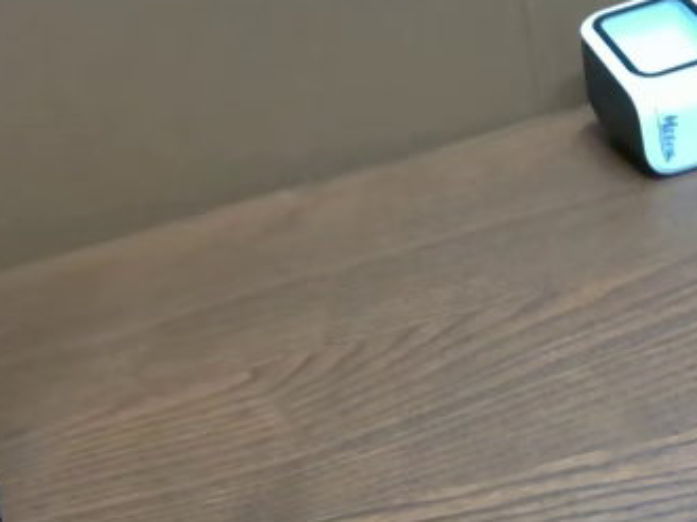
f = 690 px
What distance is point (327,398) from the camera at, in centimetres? 37.3
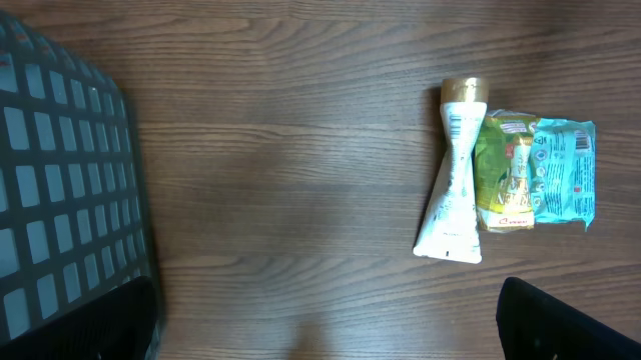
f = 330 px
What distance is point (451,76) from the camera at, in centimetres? 39.0
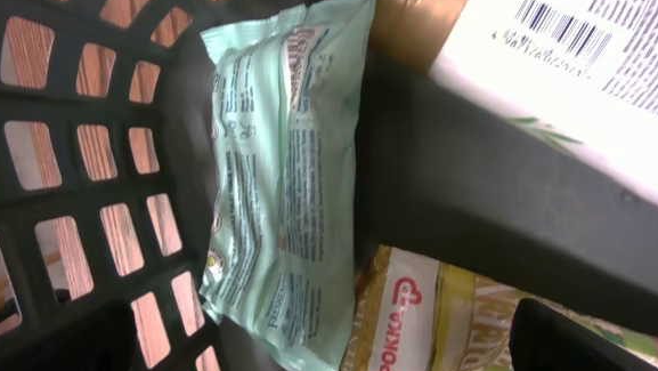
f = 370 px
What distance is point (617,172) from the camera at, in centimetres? 12.4
